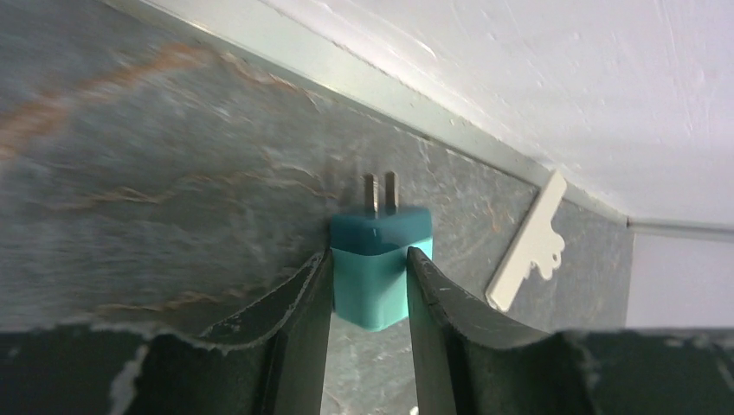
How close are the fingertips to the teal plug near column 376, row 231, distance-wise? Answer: 1.5 cm
